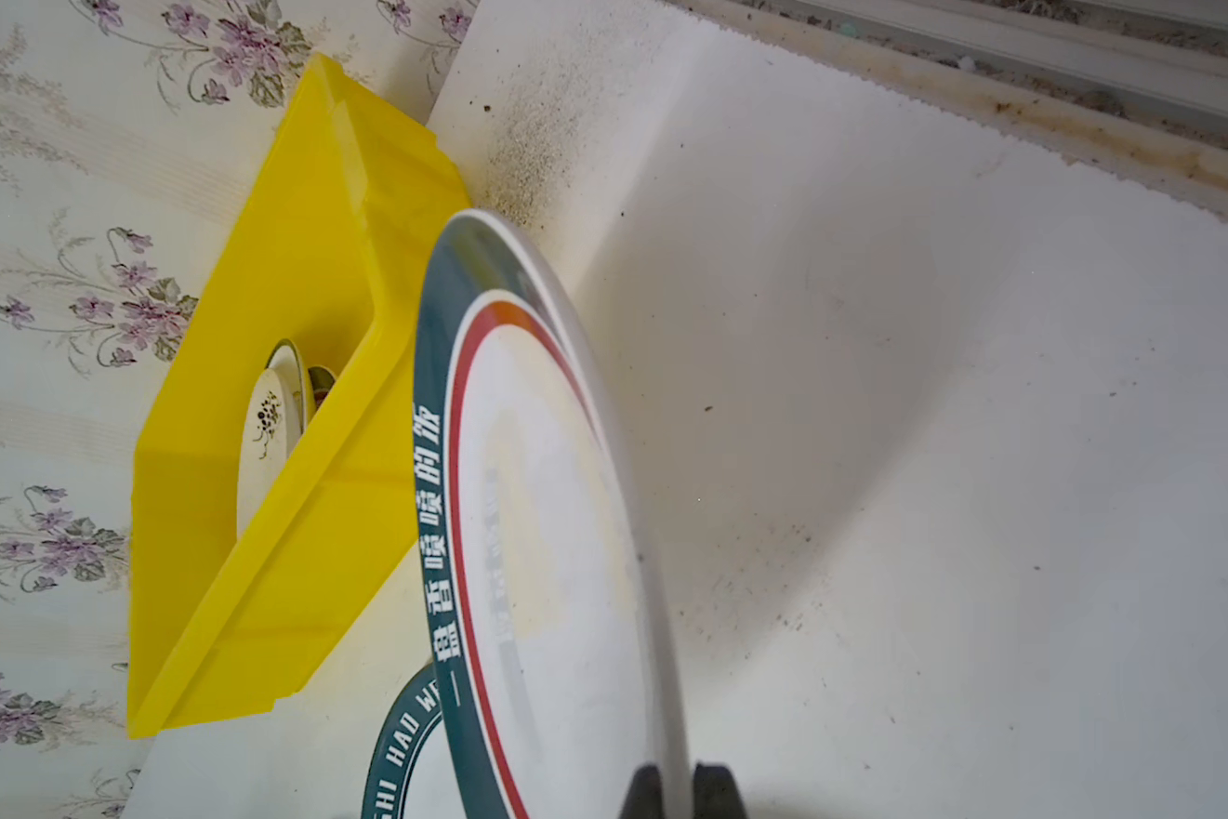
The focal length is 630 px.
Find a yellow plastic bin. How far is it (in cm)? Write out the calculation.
Pixel: (244, 606)
Edge pixels: (239, 715), (342, 73)
Size in the image = √((342 − 239)² + (715 − 73)²) = 650 px
Physical size ≈ 40.6 cm
Distance = focal length × physical size / size in the image = 630 × 40.6 / 650 = 39.4 cm
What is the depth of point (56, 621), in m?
0.599
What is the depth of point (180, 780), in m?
0.609
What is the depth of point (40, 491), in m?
0.536
